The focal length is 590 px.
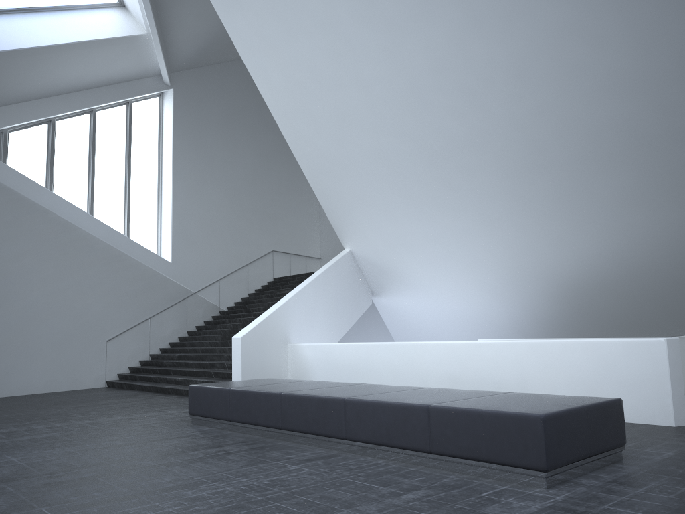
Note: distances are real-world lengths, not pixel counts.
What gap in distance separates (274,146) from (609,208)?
16581 millimetres

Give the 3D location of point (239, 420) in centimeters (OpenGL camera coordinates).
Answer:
(-134, -214, -776)

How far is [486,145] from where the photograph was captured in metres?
10.4

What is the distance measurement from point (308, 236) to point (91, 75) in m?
11.6

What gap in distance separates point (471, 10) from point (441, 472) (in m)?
6.36

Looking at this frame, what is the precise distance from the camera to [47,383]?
1518 cm

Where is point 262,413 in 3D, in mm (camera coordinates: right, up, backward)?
(-997, -1957, -7400)

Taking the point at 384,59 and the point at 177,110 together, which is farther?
the point at 177,110

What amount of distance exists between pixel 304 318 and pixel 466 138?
6030 mm

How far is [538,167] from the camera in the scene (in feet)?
33.0

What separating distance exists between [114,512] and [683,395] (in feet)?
22.0

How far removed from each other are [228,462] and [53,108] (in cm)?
1354

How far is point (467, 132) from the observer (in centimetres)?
1045

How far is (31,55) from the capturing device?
1394cm

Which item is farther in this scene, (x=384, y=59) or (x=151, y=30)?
(x=151, y=30)

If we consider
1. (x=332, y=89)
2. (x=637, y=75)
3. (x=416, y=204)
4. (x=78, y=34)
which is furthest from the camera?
(x=78, y=34)

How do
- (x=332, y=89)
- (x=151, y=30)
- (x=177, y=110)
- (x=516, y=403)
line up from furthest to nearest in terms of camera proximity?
(x=177, y=110), (x=151, y=30), (x=332, y=89), (x=516, y=403)

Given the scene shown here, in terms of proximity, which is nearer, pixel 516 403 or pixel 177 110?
pixel 516 403

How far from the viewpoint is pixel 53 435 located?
26.3 ft

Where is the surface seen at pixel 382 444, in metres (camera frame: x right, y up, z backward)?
(0.40, -1.86, -5.88)

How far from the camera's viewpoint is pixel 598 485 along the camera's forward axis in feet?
15.4

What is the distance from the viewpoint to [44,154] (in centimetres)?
1634

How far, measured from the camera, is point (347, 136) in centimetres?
1282
